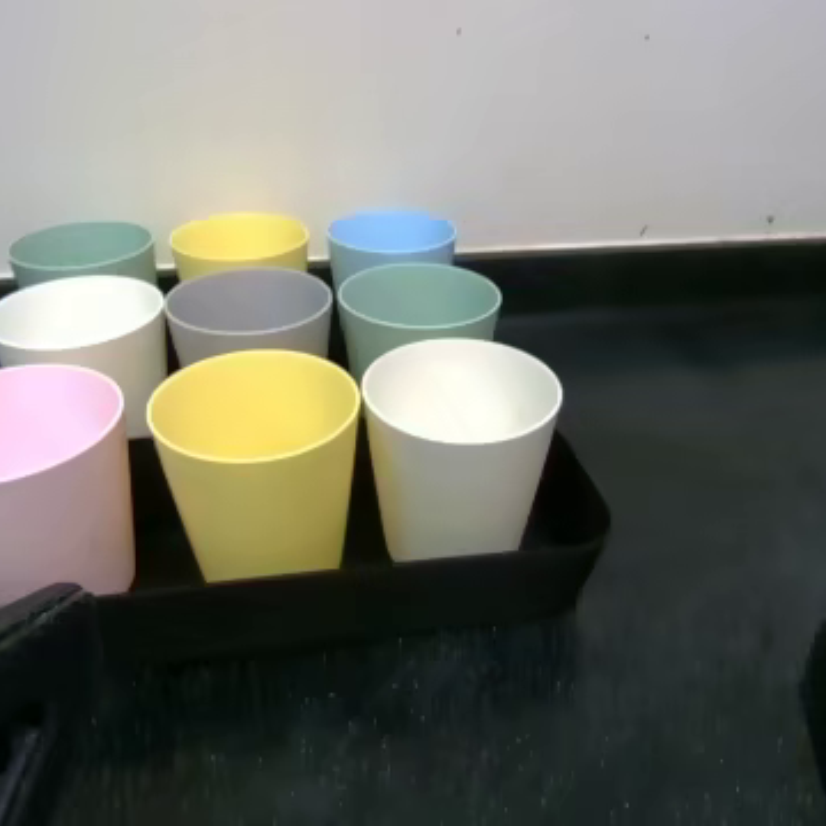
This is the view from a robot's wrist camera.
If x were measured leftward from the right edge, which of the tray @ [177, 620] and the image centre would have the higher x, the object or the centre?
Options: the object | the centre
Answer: the object
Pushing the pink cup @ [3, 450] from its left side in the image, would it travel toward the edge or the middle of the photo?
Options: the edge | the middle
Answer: the middle
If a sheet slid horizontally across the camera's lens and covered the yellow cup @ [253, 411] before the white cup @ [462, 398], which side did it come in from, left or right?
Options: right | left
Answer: left
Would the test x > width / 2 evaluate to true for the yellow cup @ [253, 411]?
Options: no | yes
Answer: no
